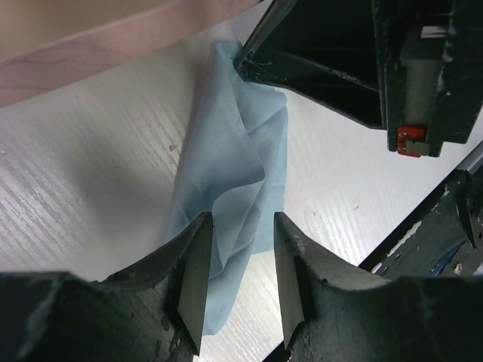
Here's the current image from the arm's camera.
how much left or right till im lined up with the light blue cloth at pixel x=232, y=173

5 millimetres left

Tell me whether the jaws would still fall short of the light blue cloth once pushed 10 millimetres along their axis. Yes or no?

yes

